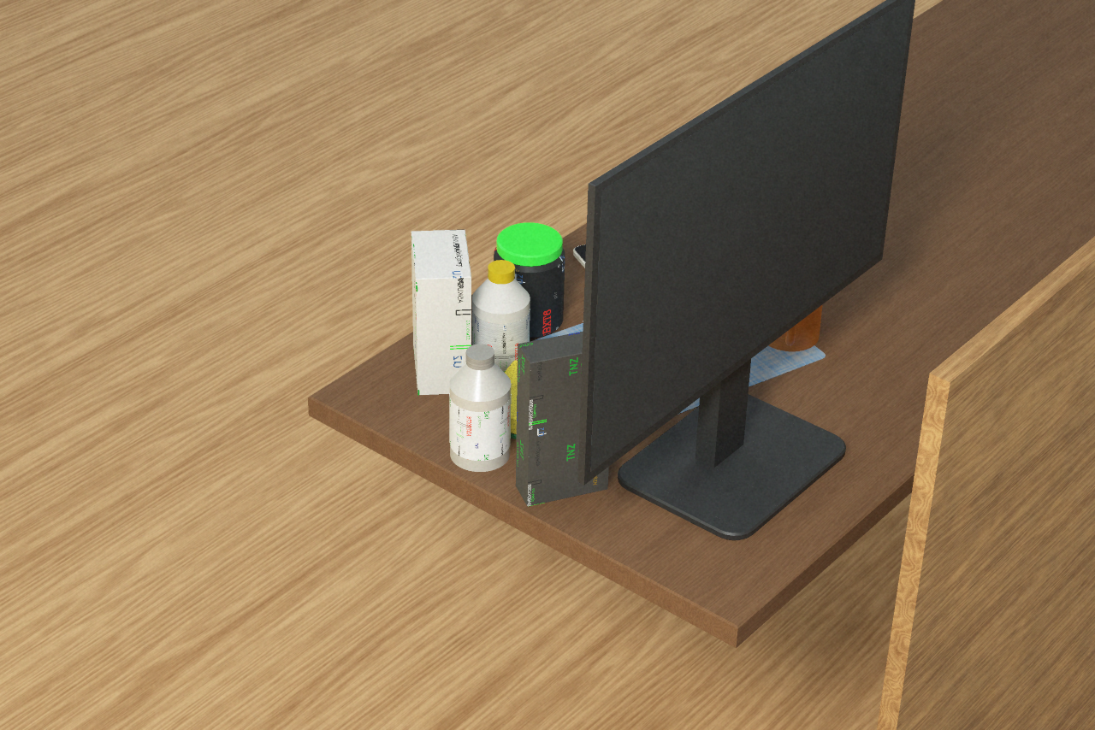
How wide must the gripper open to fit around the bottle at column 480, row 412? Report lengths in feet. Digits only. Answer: 0.2
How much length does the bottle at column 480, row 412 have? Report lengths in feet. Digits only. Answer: 0.5
